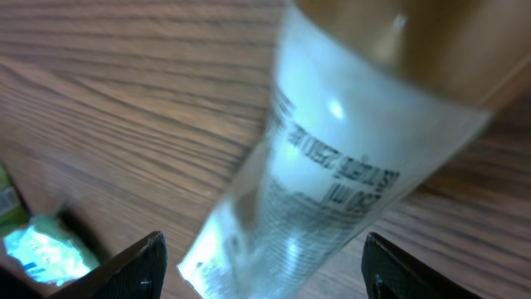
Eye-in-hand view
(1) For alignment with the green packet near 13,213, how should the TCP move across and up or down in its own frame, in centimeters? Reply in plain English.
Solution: The in-plane displacement from the gripper axis to the green packet near 13,213 amounts to 24.2 cm left and 9.3 cm down.
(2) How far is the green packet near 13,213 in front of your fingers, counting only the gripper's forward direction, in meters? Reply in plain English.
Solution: The approach depth from the fingertips to the green packet near 13,213 is about 0.135 m.
